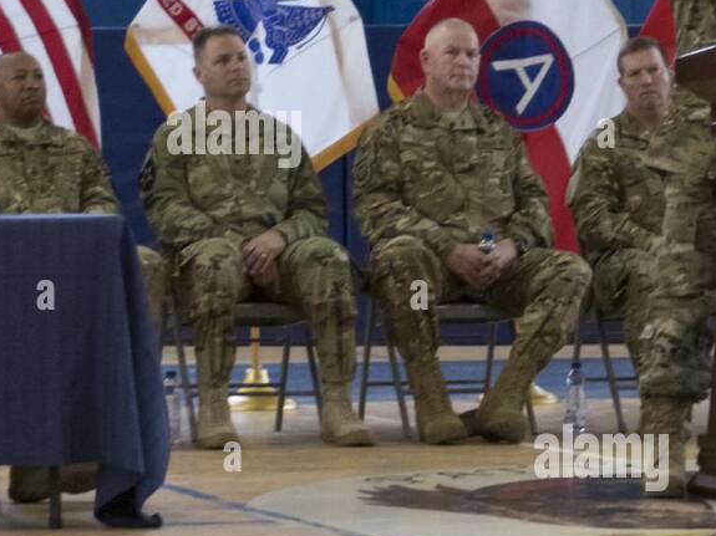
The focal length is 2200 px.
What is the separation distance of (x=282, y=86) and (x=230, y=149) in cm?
176

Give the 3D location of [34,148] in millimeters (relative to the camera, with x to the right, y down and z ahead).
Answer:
(-1015, -374, 6855)

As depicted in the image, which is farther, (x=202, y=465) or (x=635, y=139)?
(x=635, y=139)

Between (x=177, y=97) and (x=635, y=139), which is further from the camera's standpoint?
(x=177, y=97)

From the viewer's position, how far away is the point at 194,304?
268 inches

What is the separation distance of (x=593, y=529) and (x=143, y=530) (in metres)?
0.99

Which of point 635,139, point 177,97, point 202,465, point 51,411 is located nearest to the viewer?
point 51,411

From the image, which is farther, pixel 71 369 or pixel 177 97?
pixel 177 97

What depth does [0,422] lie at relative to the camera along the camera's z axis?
15.9 feet

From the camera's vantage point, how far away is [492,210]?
7.30 meters

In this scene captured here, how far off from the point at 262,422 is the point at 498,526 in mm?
3105

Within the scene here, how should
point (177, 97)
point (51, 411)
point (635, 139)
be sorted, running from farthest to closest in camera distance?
point (177, 97) > point (635, 139) > point (51, 411)

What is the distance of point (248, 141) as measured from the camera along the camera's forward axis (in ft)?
23.6

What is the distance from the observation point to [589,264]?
288 inches

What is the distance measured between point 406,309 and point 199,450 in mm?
806

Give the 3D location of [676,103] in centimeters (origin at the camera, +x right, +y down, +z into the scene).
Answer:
(81, -42, 567)

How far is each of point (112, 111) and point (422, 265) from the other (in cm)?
353

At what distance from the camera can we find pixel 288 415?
8.19m

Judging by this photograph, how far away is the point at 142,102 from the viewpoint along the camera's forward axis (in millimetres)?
10236

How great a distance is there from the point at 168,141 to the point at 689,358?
7.69 ft

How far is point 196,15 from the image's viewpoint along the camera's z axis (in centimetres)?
896

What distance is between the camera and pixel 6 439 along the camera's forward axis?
191 inches

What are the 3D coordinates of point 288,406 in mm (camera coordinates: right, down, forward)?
(-272, 539, 8608)
